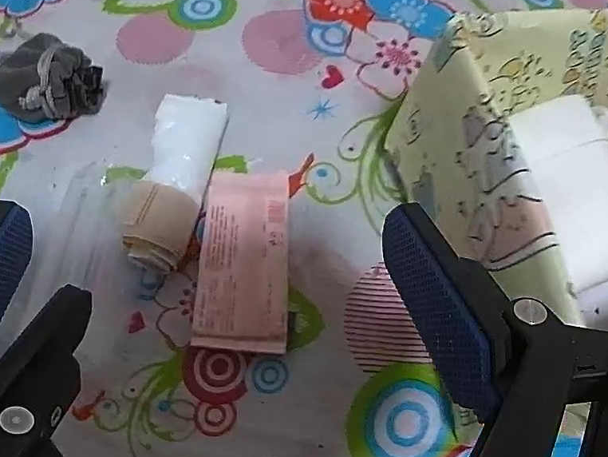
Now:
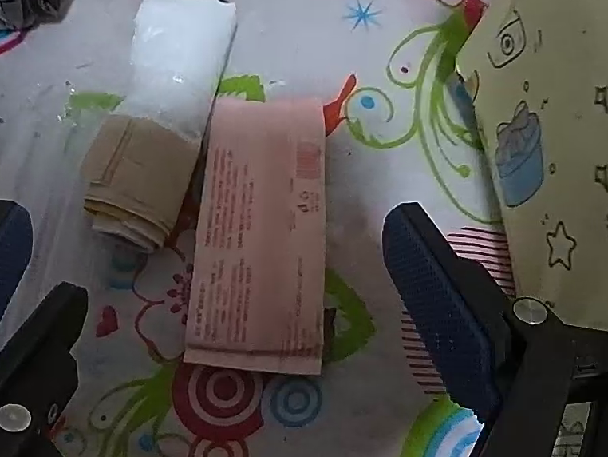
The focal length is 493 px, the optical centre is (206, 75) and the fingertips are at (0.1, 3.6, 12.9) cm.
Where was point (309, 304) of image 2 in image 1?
[277, 307]
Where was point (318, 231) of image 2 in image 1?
[283, 258]
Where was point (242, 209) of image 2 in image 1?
[231, 243]
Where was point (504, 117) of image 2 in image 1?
[415, 177]
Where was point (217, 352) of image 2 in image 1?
[214, 338]
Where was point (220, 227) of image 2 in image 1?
[215, 255]
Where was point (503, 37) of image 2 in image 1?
[411, 123]
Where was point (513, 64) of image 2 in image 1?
[417, 141]
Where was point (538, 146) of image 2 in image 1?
[432, 195]
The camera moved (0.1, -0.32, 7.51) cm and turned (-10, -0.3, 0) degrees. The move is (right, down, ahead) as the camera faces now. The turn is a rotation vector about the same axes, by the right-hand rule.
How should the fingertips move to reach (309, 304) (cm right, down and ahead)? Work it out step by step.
Same point in image 1: (277, 307)
Lens distortion: large, but it has little effect on this depth
With the camera's turn undone = (277, 307) rotated by (10, 0.3, 0) degrees = (275, 209)
Shift in y = 209 − 304 = -95 px
Pixels from centre = 209 − 75 = 134 px
Depth = (focal length × move down − pixels from centre × move ahead) ÷ shift = (493 × (-0.32) − 134 × 7.51) ÷ (-95) = (-157.76 − 1006.34) ÷ (-95) = -1164.1 ÷ (-95) = 12.3 cm
Right of the camera ≈ 2.9 cm
Down from the camera ≈ 6.3 cm
Offset = (right, down, depth) − fingertips = (2.9, 6.3, 12.3) − (0.1, 3.6, 12.9) = (2.8, 2.7, -0.6) cm
Would closing now pinch that exact spot? no
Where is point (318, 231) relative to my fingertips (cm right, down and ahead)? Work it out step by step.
Same point in image 1: (283, 258)
Lens distortion: too large to triangulate
Depth ≈ 13.9 cm
Right of the camera ≈ 3.4 cm
Down from the camera ≈ 4.6 cm
Offset = (right, down, depth) − fingertips = (3.4, 4.6, 13.9) − (0.1, 3.6, 12.9) = (3.3, 1.0, 1.0) cm
Would closing now pinch that exact spot? maybe
